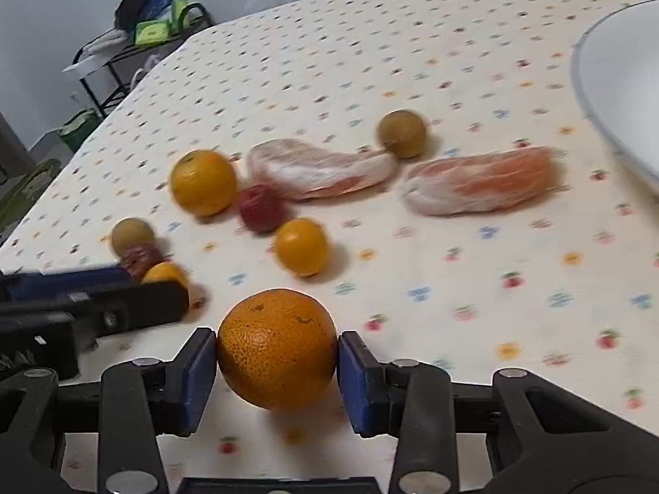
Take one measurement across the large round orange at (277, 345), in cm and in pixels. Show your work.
Actual size ≈ 3.4 cm
Edge pixels: (277, 289), (277, 410)
Apparent size = 410 - 289 = 121 px
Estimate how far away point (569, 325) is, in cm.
15.2
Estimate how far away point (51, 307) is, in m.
0.145
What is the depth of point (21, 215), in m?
2.213
